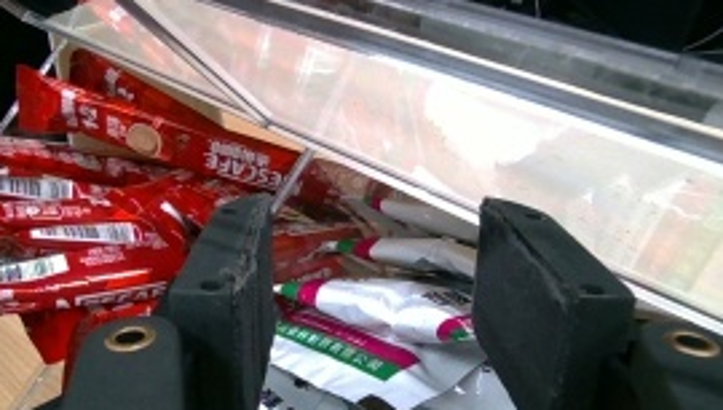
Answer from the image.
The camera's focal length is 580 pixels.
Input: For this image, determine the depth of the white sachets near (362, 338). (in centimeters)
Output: About 15.9cm
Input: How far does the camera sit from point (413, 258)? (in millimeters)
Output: About 172mm
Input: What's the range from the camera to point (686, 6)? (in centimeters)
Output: About 143.2cm
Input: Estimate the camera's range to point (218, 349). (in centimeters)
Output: About 7.3cm
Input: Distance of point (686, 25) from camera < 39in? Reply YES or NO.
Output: NO
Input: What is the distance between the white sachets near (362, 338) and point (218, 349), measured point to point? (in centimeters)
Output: About 8.9cm
